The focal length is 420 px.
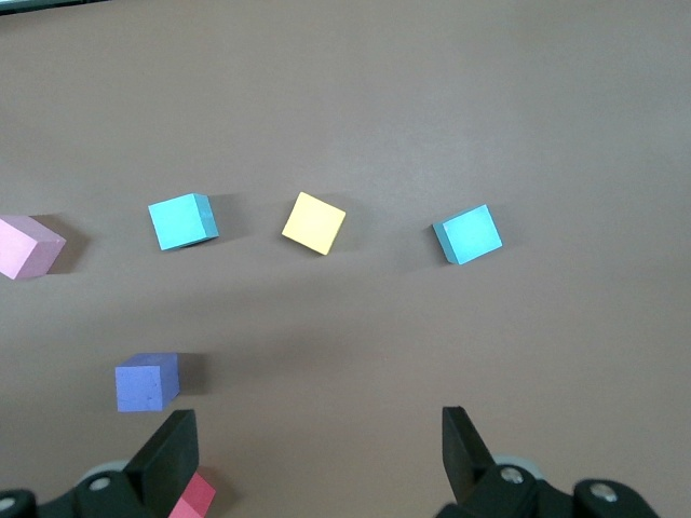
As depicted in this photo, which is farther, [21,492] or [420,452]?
[420,452]

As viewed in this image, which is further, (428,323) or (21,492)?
(428,323)

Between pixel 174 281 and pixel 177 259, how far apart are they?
31mm

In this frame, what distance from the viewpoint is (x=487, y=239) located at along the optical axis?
0.534m

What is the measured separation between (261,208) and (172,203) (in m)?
0.119

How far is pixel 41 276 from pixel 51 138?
19.4 cm

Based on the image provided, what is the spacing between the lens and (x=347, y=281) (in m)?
0.596

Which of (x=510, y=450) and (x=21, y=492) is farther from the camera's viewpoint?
(x=510, y=450)

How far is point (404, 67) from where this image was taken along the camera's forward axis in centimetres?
57.2

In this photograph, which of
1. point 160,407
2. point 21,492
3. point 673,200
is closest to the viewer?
point 21,492

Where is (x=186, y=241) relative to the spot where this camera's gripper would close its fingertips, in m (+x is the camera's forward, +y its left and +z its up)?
(0.363, 0.194, 0.085)

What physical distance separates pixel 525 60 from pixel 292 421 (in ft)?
1.995

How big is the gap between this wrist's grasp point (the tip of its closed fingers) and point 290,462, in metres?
0.515

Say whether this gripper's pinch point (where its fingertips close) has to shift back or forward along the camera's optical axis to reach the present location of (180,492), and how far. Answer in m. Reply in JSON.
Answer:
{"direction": "back", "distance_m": 0.032}

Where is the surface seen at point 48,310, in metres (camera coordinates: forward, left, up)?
(0.592, 0.429, -0.071)

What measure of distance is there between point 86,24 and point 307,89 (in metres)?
0.310

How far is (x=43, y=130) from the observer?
573 millimetres

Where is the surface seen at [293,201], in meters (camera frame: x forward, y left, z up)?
(0.586, 0.077, 0.083)

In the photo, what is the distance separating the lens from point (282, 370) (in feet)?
1.980

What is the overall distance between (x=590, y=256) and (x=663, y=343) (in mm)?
173

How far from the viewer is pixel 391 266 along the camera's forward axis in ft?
1.952

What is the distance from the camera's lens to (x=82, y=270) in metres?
0.589

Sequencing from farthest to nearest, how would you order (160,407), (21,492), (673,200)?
(673,200) → (160,407) → (21,492)

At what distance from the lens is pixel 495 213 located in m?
0.590

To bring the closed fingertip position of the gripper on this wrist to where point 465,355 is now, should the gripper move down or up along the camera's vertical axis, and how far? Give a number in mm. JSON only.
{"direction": "down", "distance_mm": 78}

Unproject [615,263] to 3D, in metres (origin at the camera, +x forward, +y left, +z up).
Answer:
(0.597, -0.386, -0.004)

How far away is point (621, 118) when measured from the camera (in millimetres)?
580
